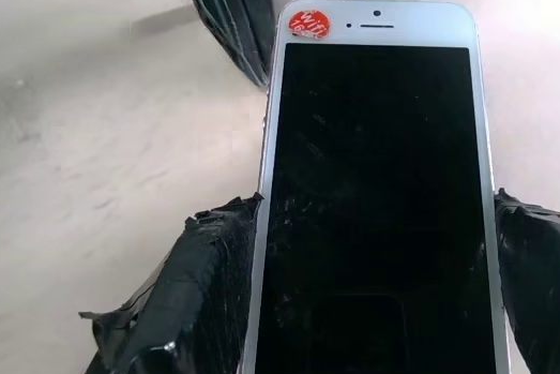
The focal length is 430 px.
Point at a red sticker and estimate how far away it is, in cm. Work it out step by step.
Position in the image: (307, 24)
Endpoints: (288, 24), (330, 24)
Size in the image = 330 − 288 = 42 px
Actual size ≈ 1.2 cm
Distance = focal length × actual size ÷ size in the image = 430 × 1.2 ÷ 42 = 12.3 cm
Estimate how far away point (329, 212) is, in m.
0.100
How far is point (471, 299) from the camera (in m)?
0.091
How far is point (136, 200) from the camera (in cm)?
17.1
